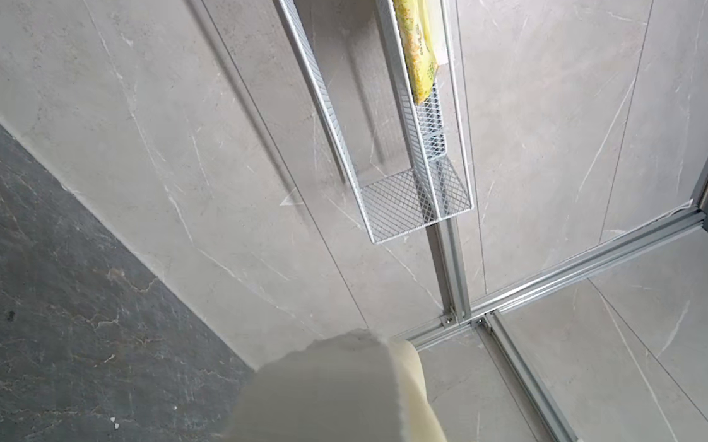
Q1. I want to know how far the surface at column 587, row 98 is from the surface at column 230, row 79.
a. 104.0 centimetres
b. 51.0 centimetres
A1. b

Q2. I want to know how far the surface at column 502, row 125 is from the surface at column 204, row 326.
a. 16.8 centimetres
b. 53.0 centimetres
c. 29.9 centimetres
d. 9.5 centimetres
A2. b

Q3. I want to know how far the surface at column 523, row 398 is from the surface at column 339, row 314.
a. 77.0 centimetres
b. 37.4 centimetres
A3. b

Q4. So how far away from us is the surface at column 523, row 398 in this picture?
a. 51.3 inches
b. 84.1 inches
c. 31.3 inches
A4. c

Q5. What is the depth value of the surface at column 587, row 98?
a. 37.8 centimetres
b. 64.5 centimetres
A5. b

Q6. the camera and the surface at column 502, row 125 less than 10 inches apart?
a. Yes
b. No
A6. b

